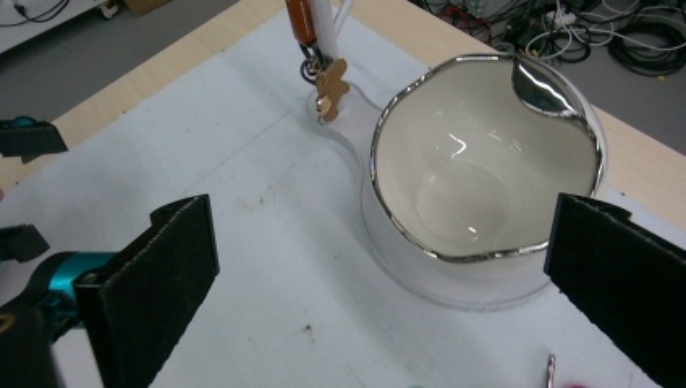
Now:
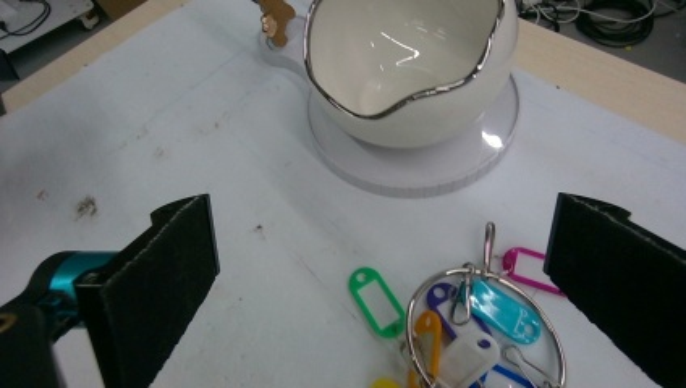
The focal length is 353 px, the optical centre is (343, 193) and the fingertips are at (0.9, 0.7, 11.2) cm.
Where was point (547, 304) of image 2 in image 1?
out of view
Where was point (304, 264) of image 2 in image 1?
[355, 376]
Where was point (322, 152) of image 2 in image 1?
[374, 250]
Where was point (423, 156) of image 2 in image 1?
[486, 280]
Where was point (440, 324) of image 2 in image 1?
out of view
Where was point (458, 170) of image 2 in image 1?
[519, 292]
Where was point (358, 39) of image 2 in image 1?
[422, 139]
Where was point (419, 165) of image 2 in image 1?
[479, 284]
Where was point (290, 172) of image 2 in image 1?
[340, 265]
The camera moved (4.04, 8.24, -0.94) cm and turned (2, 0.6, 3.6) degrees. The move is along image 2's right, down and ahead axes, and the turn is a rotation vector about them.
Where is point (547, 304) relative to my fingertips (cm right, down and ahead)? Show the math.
Match in image 1: out of view, so can't triangulate
Estimated depth ≈ 20.9 cm
Right of the camera ≈ 12.2 cm
Down from the camera ≈ 6.7 cm
From the fingertips = (right, down, depth) - fingertips = (12.2, 6.7, 20.9) - (0.9, 0.7, 11.2) = (11.3, 6.0, 9.7) cm
If I closed now, would that point be between the fingertips? no
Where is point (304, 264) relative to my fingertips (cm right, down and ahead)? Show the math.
Match in image 1: (355, 376)
Lens distortion: small
Without the rotation = (355, 376) rotated by (-2, -0.6, -3.6) degrees = (364, 391)
Shift in y = 391 - 264 = 127 px
Pixels from centre = 391 - 193 = 198 px
Depth = (focal length × move down - pixels from centre × move ahead) / shift = (353 × 8.24 - 198 × (-0.94)) / 127 = (2908.72 - (-186.12)) / 127 = 3094.84 / 127 = 24.4 cm
Right of the camera = (x - centre x) × depth / focal length = (304 - 343) × 24.4 / 353 = -2.7 cm
Down from the camera = (y - centre y) × depth / focal length = (264 - 193) × 24.4 / 353 = 4.9 cm
From the fingertips = (right, down, depth) - fingertips = (-2.7, 4.9, 24.4) - (0.9, 0.7, 11.2) = (-3.6, 4.2, 13.2) cm
If I closed now, would that point be between the fingertips? no
